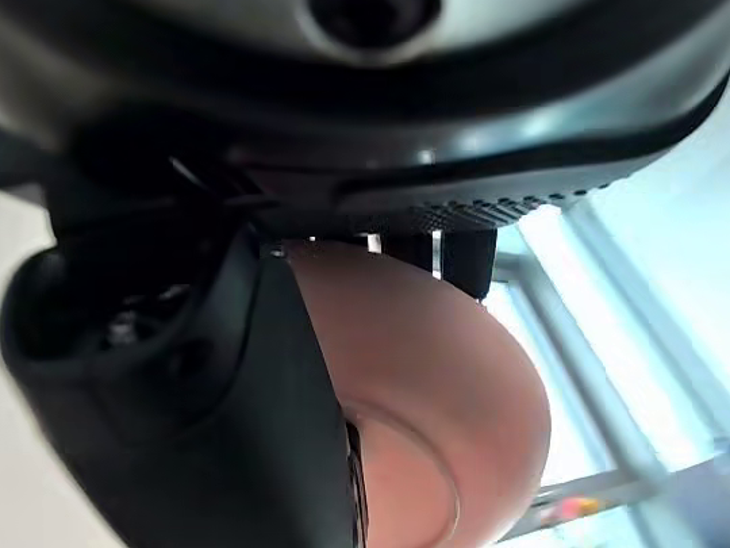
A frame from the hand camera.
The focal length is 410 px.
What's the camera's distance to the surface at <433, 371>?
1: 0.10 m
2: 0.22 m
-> 1
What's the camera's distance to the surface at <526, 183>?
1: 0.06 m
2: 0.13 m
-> 1
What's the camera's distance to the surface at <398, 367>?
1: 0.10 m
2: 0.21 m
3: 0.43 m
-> 1
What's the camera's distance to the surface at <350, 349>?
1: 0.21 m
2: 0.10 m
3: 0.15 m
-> 2
